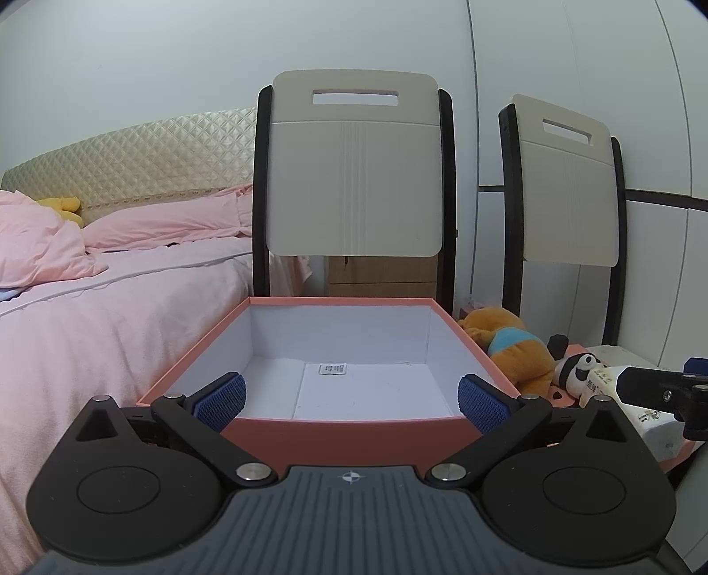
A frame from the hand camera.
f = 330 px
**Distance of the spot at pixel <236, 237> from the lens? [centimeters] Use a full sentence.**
The image puts the spot at pixel <236, 237> at a depth of 81.2 centimeters.

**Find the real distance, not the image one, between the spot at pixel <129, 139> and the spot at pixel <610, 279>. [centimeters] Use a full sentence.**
The distance separating the spot at pixel <129, 139> and the spot at pixel <610, 279> is roughly 172.4 centimeters.

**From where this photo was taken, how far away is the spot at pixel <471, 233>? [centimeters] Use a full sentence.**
The spot at pixel <471, 233> sits 143.3 centimeters from the camera.

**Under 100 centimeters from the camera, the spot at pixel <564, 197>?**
Yes.

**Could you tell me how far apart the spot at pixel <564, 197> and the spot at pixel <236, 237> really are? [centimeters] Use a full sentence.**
Between the spot at pixel <564, 197> and the spot at pixel <236, 237>, the distance is 76.5 centimeters.

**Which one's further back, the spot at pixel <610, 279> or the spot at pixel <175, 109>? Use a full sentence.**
In terms of distance to the camera, between the spot at pixel <610, 279> and the spot at pixel <175, 109> the larger belongs to the spot at pixel <175, 109>.

